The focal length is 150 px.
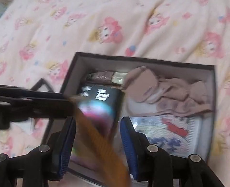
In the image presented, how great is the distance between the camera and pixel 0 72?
1.624 feet

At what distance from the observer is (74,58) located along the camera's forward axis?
311mm

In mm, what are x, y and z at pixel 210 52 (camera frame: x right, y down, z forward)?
(249, -97, 315)

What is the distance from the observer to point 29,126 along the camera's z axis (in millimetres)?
383

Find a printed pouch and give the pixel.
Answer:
[166, 129]

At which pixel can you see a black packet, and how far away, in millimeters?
(99, 107), 318 millimeters

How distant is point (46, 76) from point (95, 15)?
0.251 m

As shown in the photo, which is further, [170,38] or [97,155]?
[170,38]

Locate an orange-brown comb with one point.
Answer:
[99, 148]

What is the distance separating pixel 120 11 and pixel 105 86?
229mm

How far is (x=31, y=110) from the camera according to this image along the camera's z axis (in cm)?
10.5

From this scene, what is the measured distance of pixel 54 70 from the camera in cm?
44.1

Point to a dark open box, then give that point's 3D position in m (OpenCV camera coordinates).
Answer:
(212,90), at (0.180, -0.001, 0.230)

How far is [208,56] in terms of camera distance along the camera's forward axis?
314 mm

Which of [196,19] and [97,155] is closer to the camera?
[97,155]

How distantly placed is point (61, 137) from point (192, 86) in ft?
0.893

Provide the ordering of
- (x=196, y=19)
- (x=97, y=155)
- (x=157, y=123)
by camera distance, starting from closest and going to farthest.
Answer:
(x=97, y=155) → (x=157, y=123) → (x=196, y=19)

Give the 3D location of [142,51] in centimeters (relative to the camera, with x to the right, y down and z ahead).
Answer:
(7.2, -10.6, 36.3)

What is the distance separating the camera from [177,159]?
0.237 feet

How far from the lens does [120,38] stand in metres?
0.380

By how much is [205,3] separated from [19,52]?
0.720 metres
